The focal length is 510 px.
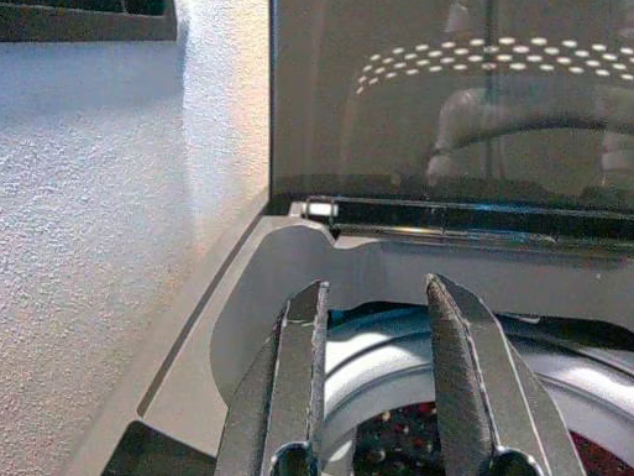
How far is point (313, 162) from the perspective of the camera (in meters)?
0.479

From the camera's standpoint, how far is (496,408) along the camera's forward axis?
0.072 m

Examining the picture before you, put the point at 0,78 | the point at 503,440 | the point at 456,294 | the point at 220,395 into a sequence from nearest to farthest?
the point at 503,440 < the point at 456,294 < the point at 220,395 < the point at 0,78

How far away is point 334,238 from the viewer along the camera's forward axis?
480mm

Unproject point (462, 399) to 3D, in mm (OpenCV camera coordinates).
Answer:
(23, 26, 80)

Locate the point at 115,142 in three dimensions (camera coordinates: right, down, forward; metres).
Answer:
(-0.198, -0.094, 0.486)

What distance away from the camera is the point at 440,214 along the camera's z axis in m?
0.466

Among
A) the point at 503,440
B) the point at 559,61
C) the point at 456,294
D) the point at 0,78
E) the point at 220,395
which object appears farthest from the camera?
the point at 559,61

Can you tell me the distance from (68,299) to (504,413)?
17.05 inches

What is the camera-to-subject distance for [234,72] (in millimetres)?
635

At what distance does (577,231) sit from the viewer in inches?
17.58

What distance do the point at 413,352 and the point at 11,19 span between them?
0.456m

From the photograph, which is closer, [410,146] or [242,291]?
[242,291]

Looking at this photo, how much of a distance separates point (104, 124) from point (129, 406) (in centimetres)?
30.7

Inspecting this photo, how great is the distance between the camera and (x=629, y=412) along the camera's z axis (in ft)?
1.529

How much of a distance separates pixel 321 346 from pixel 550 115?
0.424 meters

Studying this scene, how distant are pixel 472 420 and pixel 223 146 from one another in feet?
2.081

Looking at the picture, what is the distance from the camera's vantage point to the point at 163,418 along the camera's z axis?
0.248 meters

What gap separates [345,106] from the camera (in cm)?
45.5

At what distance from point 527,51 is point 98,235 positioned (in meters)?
0.418

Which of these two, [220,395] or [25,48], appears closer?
[220,395]

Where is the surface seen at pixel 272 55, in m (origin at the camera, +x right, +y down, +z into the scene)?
(-0.039, -0.162, 0.439)

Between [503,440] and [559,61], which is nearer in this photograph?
[503,440]
